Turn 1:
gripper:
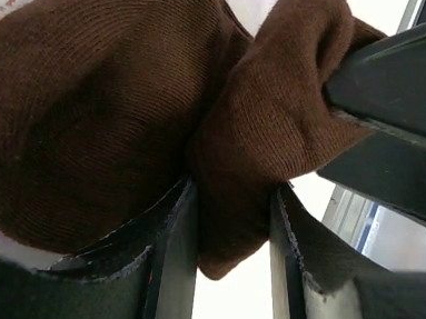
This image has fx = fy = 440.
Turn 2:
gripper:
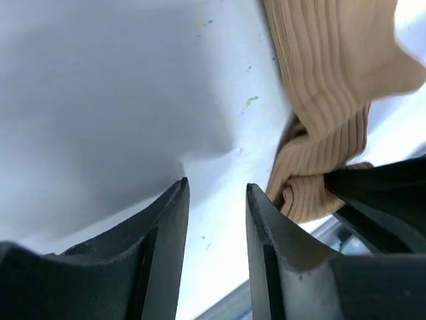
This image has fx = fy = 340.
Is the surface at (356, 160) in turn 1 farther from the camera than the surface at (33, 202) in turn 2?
yep

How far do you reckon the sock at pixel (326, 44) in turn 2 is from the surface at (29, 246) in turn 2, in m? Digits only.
0.144

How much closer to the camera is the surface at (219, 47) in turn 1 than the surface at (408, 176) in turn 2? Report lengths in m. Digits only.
0.052

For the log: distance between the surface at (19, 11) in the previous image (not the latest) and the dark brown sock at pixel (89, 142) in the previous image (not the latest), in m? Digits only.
0.037

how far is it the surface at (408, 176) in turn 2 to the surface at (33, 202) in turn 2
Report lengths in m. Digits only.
0.195

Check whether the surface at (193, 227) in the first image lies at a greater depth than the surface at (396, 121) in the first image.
yep

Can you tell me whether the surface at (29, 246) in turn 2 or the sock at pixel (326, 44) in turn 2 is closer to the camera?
surface at (29, 246) in turn 2

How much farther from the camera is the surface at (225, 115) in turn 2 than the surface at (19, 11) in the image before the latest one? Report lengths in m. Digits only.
0.044

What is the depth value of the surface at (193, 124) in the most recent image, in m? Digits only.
0.135

